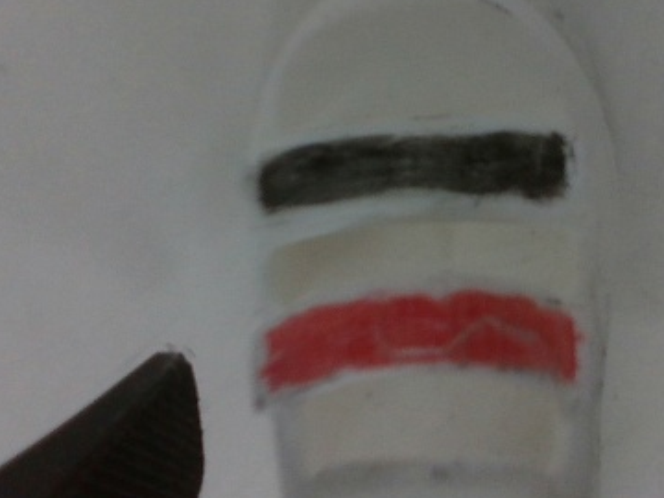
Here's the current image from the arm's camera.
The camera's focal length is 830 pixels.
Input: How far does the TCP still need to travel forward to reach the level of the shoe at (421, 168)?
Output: 0.4 inches.
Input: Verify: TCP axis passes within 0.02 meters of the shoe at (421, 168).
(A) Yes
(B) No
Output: B
